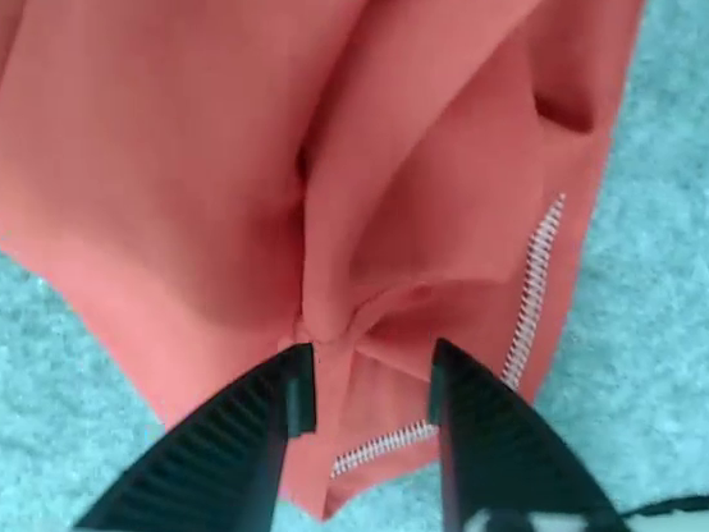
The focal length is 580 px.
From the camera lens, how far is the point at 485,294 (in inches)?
6.58

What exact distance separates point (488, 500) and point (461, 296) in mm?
85

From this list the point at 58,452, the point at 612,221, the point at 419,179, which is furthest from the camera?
the point at 58,452

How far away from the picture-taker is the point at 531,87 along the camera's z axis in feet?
0.47

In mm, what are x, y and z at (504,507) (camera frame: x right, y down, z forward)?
(21, 34, 83)

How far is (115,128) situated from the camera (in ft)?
0.47

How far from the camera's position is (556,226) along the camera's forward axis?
0.17 metres

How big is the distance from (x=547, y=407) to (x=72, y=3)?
18.3 centimetres

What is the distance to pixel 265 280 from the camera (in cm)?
16.4

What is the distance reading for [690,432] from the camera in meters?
0.21

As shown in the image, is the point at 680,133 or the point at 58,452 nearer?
the point at 680,133

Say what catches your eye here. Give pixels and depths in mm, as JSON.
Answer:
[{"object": "red shirt", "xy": [195, 146], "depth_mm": 146}]

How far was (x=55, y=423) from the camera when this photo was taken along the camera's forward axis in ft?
0.64

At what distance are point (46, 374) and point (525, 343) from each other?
0.15 meters

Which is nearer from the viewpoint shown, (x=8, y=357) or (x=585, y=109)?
(x=585, y=109)

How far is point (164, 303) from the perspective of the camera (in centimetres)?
16.9

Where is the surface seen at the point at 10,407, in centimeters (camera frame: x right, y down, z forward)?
(-11.3, 4.7, 19.0)

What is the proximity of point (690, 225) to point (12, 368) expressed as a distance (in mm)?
214
